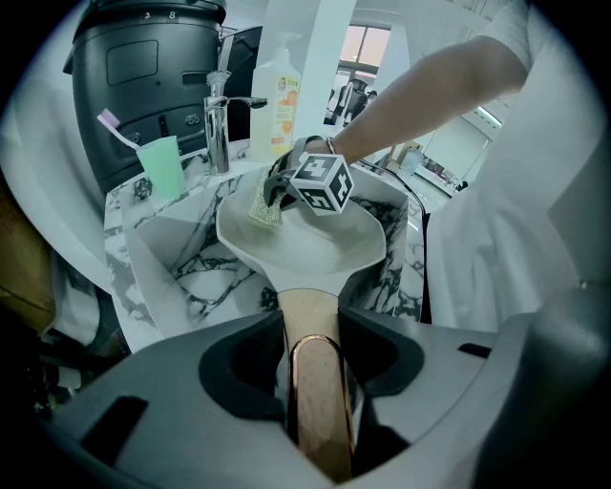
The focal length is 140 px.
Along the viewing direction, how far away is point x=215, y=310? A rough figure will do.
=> 0.22 metres.
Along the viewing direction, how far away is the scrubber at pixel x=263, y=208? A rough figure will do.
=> 0.33 metres.
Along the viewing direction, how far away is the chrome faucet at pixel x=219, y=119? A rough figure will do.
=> 0.19 metres.
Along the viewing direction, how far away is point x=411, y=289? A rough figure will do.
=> 0.12 metres.
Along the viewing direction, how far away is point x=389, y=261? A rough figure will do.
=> 0.19 metres.
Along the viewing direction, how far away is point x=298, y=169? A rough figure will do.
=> 0.21 metres.
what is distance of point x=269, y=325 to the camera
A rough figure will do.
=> Approximately 0.08 metres.
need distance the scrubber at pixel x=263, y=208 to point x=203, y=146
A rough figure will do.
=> I'd say 0.48 metres.
